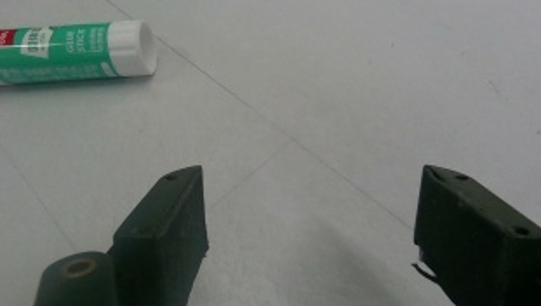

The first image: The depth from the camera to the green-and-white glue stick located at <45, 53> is one hundred seventy-two millimetres.
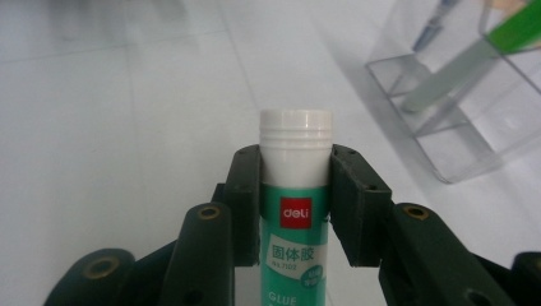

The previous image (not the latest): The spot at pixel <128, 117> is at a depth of one hundred seventy-five millimetres.
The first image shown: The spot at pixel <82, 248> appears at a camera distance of one hundred thirty-eight millimetres.
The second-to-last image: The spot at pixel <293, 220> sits one hundred forty millimetres from the camera.
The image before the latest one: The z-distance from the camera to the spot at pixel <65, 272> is sixty-four millimetres.
